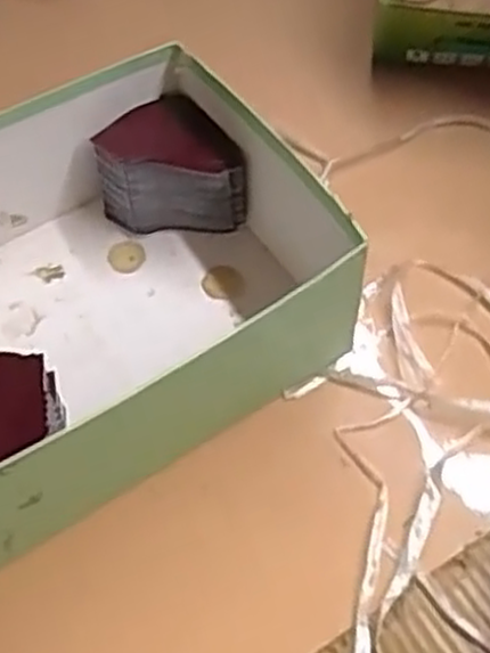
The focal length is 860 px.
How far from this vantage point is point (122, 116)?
2.025ft

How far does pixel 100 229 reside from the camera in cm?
66.0

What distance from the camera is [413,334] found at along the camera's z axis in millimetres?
600

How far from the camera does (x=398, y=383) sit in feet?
1.890

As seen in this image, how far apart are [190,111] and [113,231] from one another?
11.1 cm

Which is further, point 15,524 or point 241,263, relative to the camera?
point 241,263

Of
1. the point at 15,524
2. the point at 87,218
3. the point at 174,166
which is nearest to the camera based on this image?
the point at 15,524

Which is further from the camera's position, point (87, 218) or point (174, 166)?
point (87, 218)

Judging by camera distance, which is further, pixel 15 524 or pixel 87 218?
pixel 87 218

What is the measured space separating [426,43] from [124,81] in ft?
0.853

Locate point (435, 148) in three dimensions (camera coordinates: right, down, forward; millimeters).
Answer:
(156, -146, 697)

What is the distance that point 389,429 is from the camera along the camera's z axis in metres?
0.572

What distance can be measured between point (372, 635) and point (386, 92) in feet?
1.511

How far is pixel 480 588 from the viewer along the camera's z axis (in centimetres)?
52.0

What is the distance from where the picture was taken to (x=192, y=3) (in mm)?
863

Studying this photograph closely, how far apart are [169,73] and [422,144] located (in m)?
0.222

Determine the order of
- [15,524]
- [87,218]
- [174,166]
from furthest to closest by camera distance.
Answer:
[87,218]
[174,166]
[15,524]

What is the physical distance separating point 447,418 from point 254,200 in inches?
7.96

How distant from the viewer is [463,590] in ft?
1.706

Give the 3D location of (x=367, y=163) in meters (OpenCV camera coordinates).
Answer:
(0.100, -0.134, 0.697)

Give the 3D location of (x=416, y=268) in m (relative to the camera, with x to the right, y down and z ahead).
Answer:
(0.123, -0.044, 0.629)

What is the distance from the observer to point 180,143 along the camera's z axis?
0.607 meters
